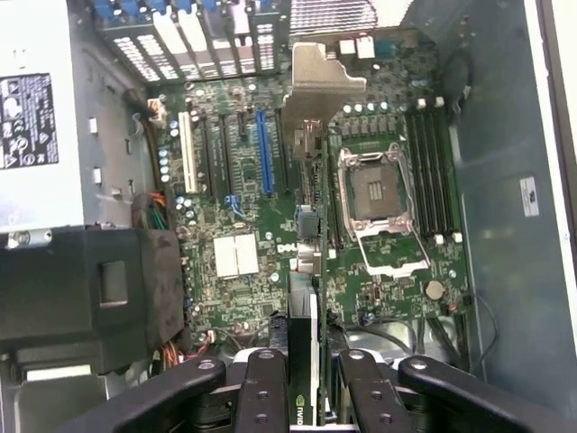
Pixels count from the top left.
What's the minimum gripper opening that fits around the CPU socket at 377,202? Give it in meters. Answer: 0.079
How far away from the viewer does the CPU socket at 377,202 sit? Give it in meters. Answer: 0.386
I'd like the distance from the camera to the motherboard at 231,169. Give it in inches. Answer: 15.2
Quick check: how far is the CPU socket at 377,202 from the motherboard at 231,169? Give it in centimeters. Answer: 16.3
